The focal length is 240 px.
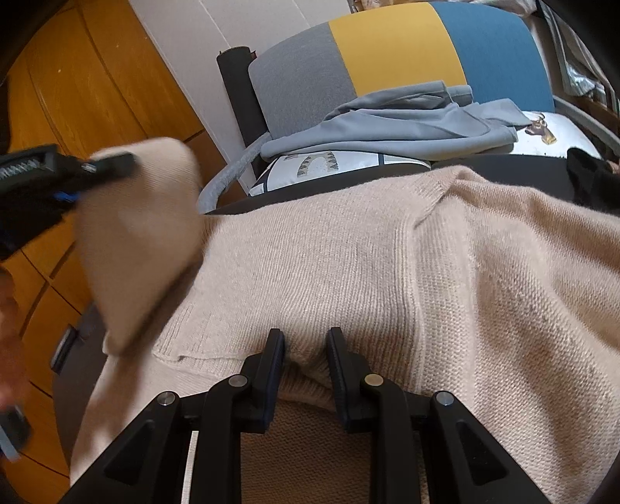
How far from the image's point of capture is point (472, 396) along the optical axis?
0.076 meters

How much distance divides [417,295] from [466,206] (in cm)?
8.9

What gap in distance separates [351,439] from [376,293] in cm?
7.6

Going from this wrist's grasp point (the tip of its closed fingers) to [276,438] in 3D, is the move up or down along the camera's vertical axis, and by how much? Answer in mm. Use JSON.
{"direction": "down", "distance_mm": 51}

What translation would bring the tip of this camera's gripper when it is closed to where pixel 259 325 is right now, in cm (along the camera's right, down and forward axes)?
(-2.9, -0.3, 1.0)

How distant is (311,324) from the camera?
0.124 metres

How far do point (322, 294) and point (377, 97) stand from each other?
0.673m

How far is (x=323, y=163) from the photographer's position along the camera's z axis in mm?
556

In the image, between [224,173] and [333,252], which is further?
[224,173]

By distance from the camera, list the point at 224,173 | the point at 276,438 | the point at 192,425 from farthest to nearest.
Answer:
the point at 224,173 > the point at 276,438 > the point at 192,425

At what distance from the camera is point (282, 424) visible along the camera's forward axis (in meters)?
0.105

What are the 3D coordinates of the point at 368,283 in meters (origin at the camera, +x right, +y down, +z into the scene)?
(0.034, 0.008, 0.127)

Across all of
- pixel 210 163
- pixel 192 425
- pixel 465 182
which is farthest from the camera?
pixel 210 163

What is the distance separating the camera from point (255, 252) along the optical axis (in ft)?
0.590

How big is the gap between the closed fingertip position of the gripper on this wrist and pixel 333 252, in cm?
5.6

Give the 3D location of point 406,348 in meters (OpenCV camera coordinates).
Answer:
(0.045, 0.035, 0.096)

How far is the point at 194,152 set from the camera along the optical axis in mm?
1069

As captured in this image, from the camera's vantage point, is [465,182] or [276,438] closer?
[276,438]

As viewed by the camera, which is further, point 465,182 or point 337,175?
point 337,175

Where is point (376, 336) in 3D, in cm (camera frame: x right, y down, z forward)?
(3.4, 3.2, 10.8)

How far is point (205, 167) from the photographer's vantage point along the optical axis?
1143 mm

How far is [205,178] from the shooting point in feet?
3.736

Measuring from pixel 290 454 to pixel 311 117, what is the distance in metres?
0.886

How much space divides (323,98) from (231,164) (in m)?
0.387

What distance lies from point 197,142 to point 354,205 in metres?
1.294

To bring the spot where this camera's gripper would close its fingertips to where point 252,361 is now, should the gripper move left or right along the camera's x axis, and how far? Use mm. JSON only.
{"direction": "left", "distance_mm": 23}

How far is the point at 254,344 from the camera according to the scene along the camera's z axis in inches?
5.18
